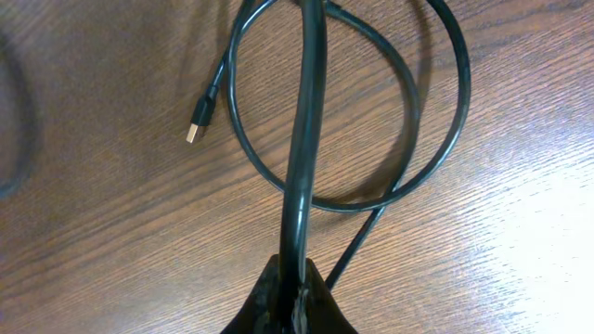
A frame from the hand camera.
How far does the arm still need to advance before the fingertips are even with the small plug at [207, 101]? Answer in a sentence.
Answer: The small plug at [207, 101] lies ahead of the gripper tips, along the gripper axis, by 123 millimeters.
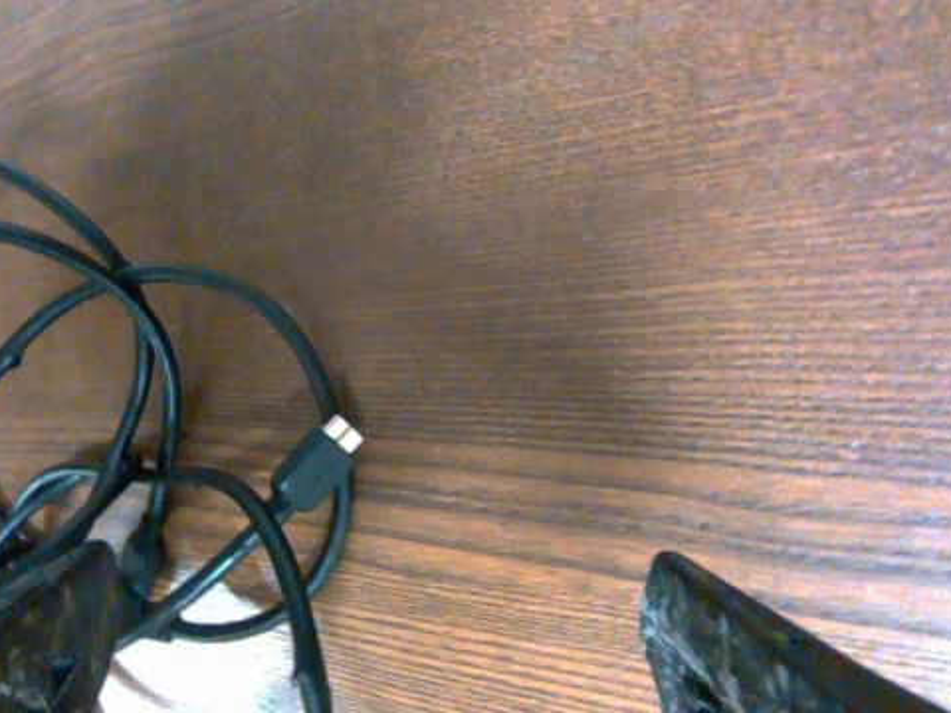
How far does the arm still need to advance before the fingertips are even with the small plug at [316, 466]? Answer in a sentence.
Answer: The small plug at [316, 466] lies ahead of the gripper tips, along the gripper axis, by 76 millimeters.
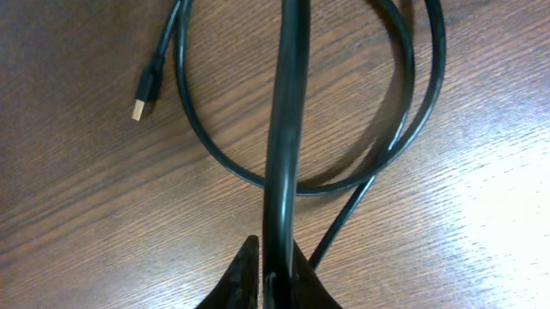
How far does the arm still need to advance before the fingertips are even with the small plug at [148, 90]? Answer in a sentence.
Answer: The small plug at [148, 90] lies ahead of the gripper tips, along the gripper axis, by 92 millimeters.
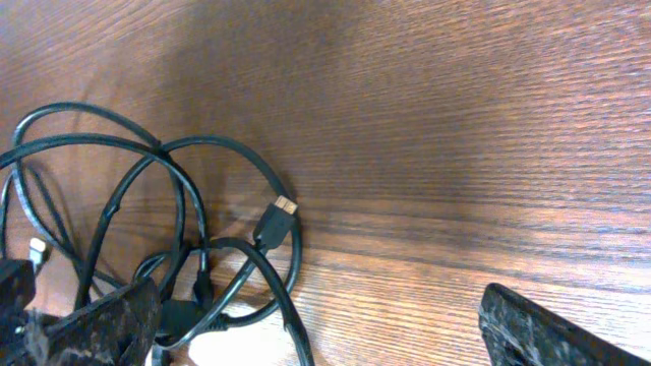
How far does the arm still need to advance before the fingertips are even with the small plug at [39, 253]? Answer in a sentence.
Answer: The small plug at [39, 253] lies ahead of the gripper tips, along the gripper axis, by 214 millimeters.
